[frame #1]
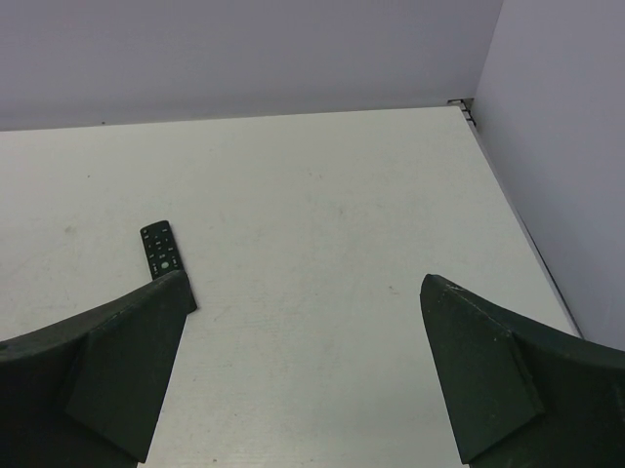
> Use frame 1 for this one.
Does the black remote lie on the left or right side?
left
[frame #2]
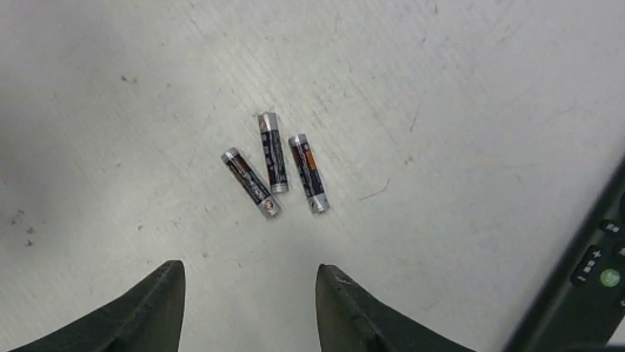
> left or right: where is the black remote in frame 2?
right
